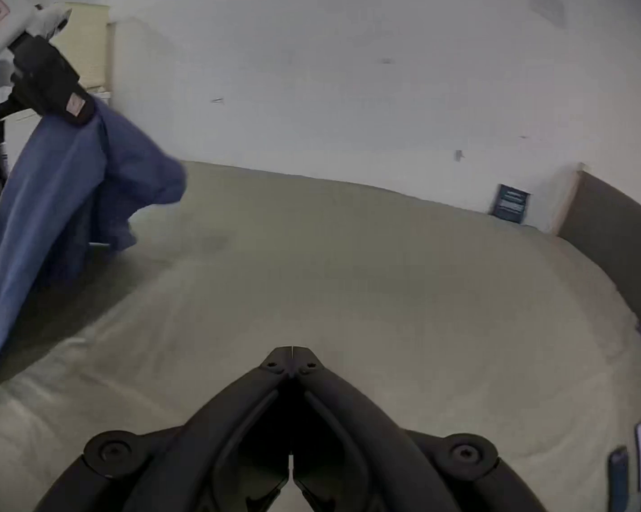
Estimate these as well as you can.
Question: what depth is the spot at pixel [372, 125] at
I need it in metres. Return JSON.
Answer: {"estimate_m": 0.843}

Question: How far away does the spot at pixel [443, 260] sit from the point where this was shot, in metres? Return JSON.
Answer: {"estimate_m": 0.528}

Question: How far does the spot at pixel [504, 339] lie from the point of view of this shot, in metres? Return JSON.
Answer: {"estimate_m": 0.341}

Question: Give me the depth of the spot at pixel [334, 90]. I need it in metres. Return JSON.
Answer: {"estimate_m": 0.793}

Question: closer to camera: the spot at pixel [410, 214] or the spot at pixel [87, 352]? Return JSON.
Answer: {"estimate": "spot at pixel [87, 352]"}

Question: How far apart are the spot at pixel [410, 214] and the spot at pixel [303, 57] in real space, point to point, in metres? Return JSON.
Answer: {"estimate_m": 0.676}

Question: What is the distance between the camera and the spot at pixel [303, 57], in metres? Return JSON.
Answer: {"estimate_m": 0.738}

